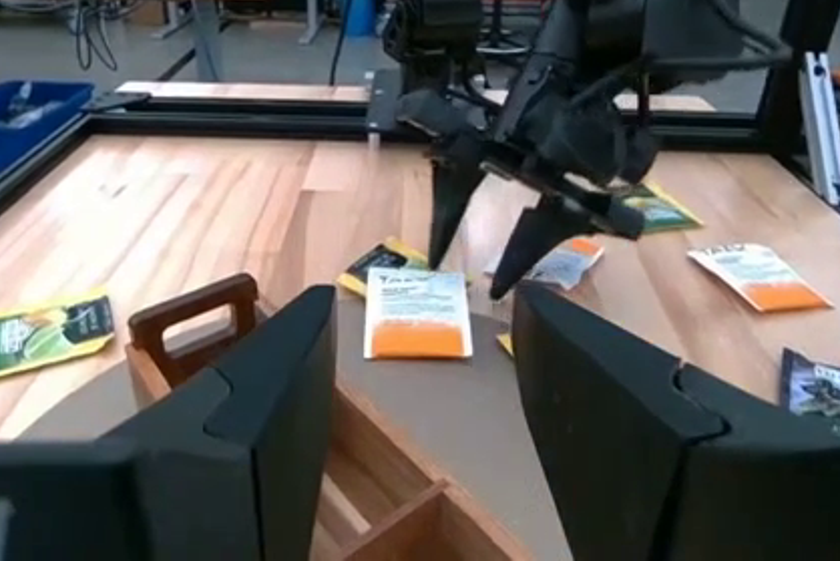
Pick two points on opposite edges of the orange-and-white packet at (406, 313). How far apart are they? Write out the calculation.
True size ≈ 6.6 cm
Opposite edges: (366, 313), (467, 313)
Apparent size = 467 - 366 = 101 px
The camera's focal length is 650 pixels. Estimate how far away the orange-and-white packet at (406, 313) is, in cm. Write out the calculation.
Depth = focal length × true size / apparent size = 650 × 6.6 / 101 = 42.5 cm
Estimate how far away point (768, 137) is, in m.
0.664
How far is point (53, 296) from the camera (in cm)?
44.7
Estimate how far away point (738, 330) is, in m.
0.420
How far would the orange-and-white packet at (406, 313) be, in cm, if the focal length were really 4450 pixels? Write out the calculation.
Depth = focal length × true size / apparent size = 4450 × 6.6 / 101 = 290.8 cm
